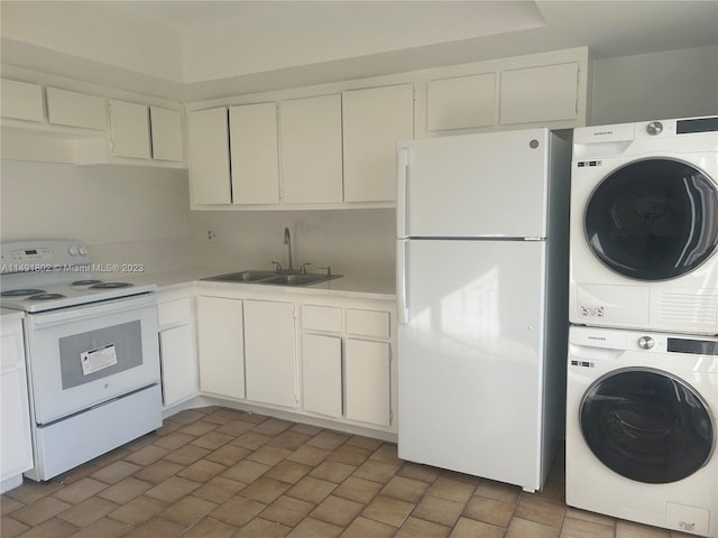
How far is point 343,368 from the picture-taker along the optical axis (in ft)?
10.3

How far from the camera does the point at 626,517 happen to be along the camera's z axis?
2.27 metres

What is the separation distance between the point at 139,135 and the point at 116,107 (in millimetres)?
227

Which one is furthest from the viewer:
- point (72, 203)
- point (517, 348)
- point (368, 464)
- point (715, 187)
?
point (72, 203)

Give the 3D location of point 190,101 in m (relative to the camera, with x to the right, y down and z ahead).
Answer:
(-1.22, -1.22, 3.82)

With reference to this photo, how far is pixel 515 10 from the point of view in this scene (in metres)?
2.41

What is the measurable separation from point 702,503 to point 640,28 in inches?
82.1

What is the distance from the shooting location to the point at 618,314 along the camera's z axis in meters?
2.23

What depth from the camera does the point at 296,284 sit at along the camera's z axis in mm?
3578

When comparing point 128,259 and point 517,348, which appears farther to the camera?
point 128,259

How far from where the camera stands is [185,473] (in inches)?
110

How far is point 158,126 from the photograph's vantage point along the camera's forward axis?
12.0ft

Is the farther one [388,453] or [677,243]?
[388,453]

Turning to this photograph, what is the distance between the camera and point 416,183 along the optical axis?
259 centimetres

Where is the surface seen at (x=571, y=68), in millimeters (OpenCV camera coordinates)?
(1079, -1016, 2676)

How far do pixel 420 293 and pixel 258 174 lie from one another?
5.21 feet

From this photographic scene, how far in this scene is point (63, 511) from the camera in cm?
245

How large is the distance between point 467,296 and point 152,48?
7.70 feet

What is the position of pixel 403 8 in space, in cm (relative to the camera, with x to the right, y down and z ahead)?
(22, -132, 267)

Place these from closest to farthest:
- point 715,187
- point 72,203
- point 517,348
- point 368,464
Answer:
point 715,187 → point 517,348 → point 368,464 → point 72,203

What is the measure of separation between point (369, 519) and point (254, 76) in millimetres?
2519

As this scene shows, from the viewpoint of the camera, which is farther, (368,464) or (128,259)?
(128,259)

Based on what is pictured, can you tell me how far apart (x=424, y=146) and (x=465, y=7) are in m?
0.68
